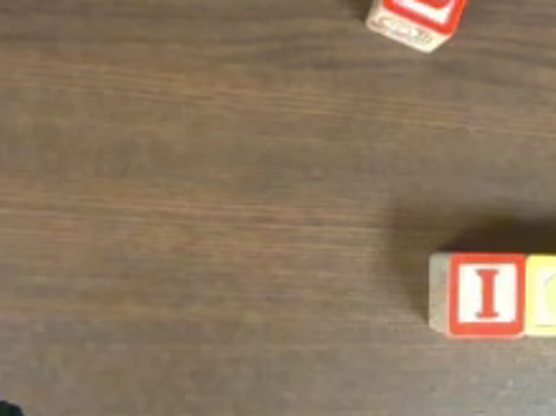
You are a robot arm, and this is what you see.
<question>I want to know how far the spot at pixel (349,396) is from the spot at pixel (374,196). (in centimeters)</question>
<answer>7.9 cm</answer>
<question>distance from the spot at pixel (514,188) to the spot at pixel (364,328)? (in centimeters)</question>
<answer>Somewhere around 8.5 cm.</answer>
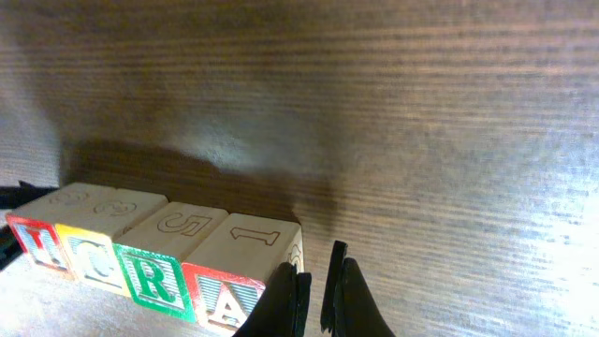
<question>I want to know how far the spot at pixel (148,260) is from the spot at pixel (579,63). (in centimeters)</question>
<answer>13.1 cm</answer>
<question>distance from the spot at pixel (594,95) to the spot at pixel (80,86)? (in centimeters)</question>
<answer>Somewhere around 16.6 cm.</answer>
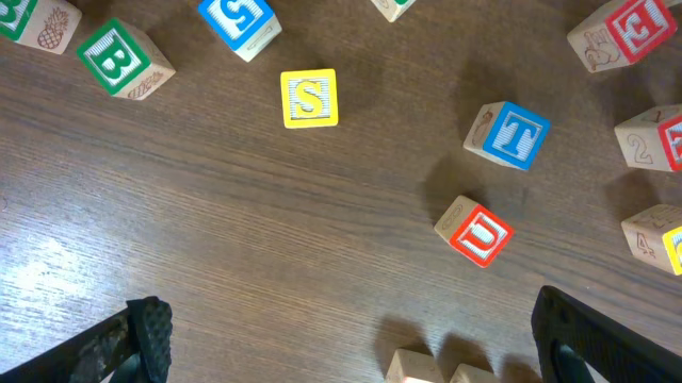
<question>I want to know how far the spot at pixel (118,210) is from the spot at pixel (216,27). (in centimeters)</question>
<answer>13.9 cm</answer>
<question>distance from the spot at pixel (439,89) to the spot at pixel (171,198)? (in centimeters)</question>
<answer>Somewhere around 19.0 cm.</answer>
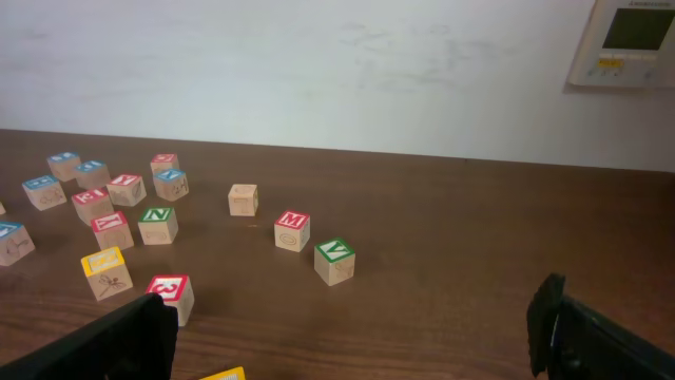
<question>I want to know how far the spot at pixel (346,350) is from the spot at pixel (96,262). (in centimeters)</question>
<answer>23.6 cm</answer>
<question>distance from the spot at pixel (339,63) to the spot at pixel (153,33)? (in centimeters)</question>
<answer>Somewhere around 30.6 cm.</answer>
